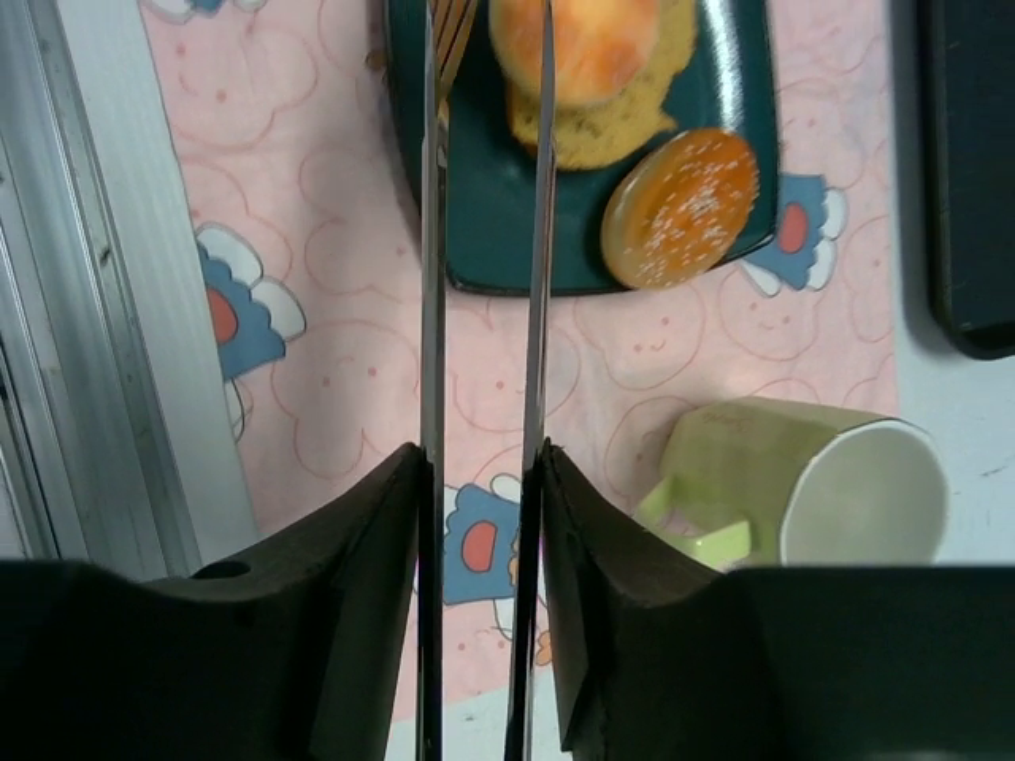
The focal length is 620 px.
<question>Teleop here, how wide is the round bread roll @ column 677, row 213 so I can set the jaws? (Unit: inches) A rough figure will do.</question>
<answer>Approx. 2 in.</answer>
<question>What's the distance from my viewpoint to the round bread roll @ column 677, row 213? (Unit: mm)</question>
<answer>Approx. 256 mm.</answer>
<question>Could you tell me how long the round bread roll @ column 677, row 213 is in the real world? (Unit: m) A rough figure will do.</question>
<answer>Approx. 0.08 m.</answer>
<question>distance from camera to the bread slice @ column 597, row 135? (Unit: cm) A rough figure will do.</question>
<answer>Approx. 27 cm.</answer>
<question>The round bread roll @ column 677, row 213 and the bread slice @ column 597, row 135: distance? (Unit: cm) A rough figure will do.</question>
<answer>Approx. 5 cm.</answer>
